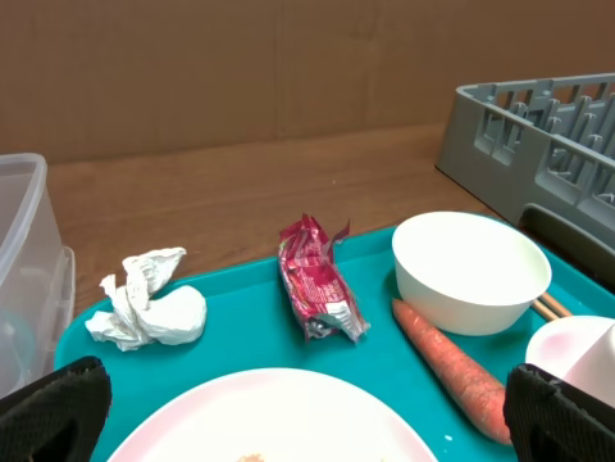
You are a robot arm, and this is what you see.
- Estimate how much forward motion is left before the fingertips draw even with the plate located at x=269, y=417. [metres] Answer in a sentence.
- For the fingertips to be even with the plate located at x=269, y=417, the arm must advance 0.104 metres.
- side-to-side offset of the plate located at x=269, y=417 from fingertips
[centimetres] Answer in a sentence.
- Centering the tool tip on the plate located at x=269, y=417 calls for a sideways translation of 2.3 centimetres to the left.
